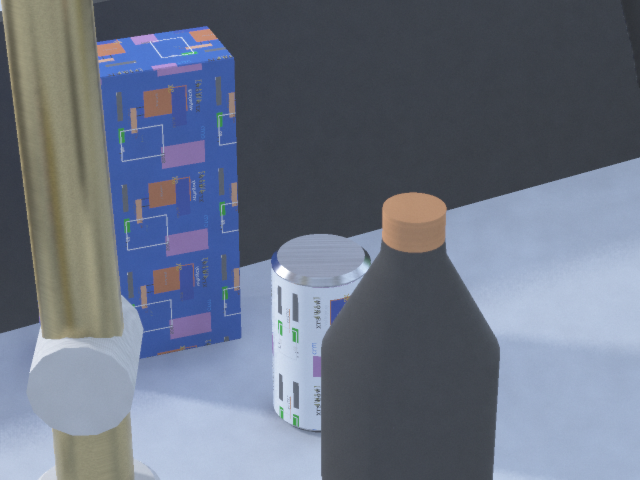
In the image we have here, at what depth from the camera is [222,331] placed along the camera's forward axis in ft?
4.31

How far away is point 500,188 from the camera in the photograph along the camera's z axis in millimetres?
1657

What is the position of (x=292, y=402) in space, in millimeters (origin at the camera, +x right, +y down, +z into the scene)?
(-19, 109, 1210)

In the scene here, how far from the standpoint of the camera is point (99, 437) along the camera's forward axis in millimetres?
1063

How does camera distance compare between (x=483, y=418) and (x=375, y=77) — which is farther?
(x=375, y=77)

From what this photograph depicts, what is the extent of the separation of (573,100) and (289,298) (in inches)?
22.47

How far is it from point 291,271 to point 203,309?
0.491 feet

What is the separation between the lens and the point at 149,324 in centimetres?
128.7

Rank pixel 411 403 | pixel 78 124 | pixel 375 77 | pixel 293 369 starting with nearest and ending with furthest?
pixel 411 403 → pixel 78 124 → pixel 293 369 → pixel 375 77

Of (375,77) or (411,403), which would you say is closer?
(411,403)

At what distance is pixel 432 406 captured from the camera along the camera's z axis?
2.785 feet

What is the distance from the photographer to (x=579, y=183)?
1.54m

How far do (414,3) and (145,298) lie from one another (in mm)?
397

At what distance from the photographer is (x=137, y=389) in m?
1.26

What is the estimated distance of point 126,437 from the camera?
3.539 feet

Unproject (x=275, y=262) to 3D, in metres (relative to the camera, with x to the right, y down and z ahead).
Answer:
(-0.029, 0.015, 1.180)

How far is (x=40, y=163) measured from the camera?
0.97m

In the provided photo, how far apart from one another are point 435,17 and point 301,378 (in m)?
0.45

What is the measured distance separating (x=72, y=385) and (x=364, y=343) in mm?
244

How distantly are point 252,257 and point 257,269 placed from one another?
0.14 meters

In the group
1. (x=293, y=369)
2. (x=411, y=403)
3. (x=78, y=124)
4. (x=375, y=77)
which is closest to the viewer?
(x=411, y=403)

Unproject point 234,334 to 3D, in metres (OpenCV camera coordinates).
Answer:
(-0.063, 0.069, 1.317)
